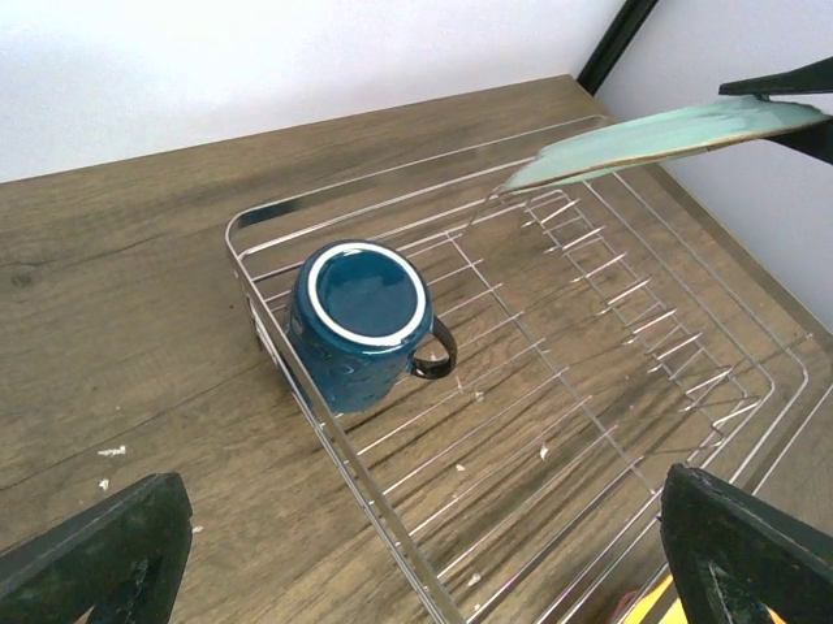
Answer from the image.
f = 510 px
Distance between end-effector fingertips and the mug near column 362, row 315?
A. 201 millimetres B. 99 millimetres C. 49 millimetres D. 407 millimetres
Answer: A
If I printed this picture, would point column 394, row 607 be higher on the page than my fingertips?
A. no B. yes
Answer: A
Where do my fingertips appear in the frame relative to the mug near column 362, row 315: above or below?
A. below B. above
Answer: A
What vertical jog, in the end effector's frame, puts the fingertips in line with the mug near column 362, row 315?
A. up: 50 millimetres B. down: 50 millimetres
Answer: B
